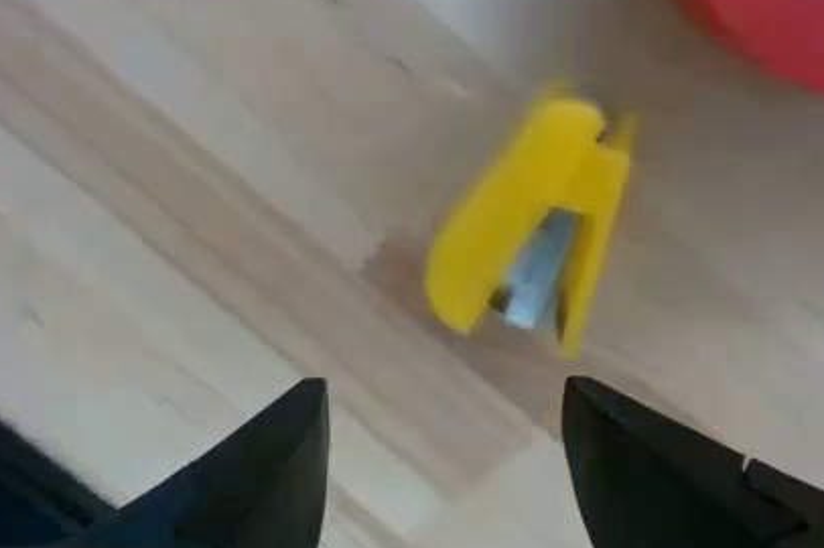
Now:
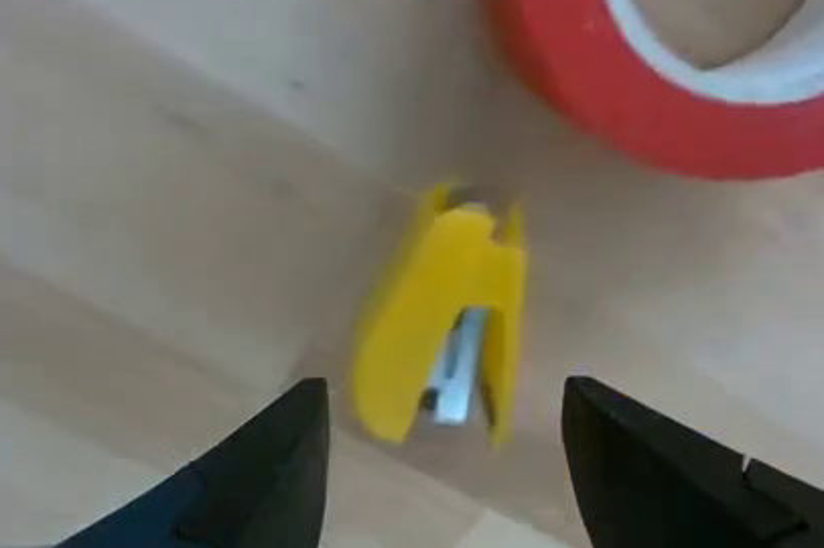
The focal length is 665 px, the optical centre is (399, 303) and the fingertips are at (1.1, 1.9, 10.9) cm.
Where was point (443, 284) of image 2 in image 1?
[534, 180]
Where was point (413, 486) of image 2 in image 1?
[470, 390]
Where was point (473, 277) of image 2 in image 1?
[569, 177]
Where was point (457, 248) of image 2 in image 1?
[557, 145]
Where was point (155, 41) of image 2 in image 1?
out of view
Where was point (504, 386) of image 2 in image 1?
[579, 298]
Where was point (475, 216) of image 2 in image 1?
[584, 111]
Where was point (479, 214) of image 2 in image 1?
[589, 109]
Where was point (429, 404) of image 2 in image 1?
[499, 305]
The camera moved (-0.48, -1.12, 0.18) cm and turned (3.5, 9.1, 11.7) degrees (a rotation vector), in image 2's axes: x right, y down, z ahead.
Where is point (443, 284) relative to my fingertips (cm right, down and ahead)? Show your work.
In image 1: (534, 180)
Lens distortion: small
Without the rotation = (534, 180) rotated by (-3.5, -9.1, -11.7) degrees = (404, 210)
Disparity in y = 210 - 284 = -74 px
Pixels from centre = 210 - 303 = -93 px
Depth = (focal length * move down - pixels from centre * move ahead) / disparity = (665 * (-1.12) - (-93) * 0.18) / (-74) = (-744.8 - (-16.74)) / (-74) = -728.06 / (-74) = 9.8 cm
Right of the camera = (x - centre x) * depth / focal length = (443 - 399) * 9.8 / 665 = 0.6 cm
Down from the camera = (y - centre y) * depth / focal length = (284 - 303) * 9.8 / 665 = -0.3 cm
From the fingertips = (right, down, depth) - fingertips = (0.6, -0.3, 9.8) - (1.1, 1.9, 10.9) = (-0.5, -2.2, -1.1) cm
Between the fingers? no
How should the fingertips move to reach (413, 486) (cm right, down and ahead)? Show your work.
In image 1: (470, 390)
Lens distortion: small
Without the rotation = (470, 390) rotated by (-3.5, -9.1, -11.7) degrees = (385, 425)
Disparity in y = 425 - 486 = -61 px
Pixels from centre = 425 - 303 = 122 px
Depth = (focal length * move down - pixels from centre * move ahead) / disparity = (665 * (-1.12) - 122 * 0.18) / (-61) = (-744.8 - 21.96) / (-61) = -766.76 / (-61) = 12.6 cm
Right of the camera = (x - centre x) * depth / focal length = (413 - 399) * 12.6 / 665 = 0.3 cm
Down from the camera = (y - centre y) * depth / focal length = (486 - 303) * 12.6 / 665 = 3.5 cm
From the fingertips = (right, down, depth) - fingertips = (0.3, 3.5, 12.6) - (1.1, 1.9, 10.9) = (-0.8, 1.6, 1.7) cm
Between the fingers? no
